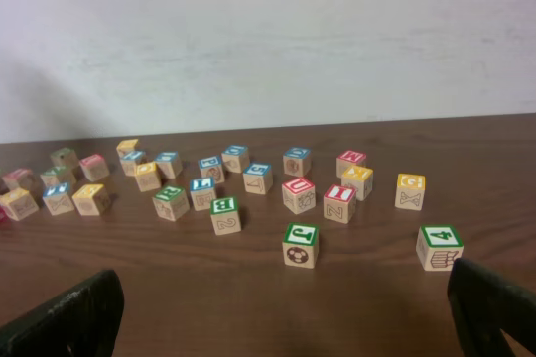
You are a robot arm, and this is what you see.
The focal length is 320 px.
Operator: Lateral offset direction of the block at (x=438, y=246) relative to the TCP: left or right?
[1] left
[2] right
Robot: 2
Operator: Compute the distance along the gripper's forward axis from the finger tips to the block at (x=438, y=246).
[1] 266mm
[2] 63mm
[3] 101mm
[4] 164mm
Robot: 4
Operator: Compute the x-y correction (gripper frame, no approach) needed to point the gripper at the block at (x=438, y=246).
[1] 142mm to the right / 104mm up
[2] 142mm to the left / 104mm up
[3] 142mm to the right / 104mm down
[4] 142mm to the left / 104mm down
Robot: 3
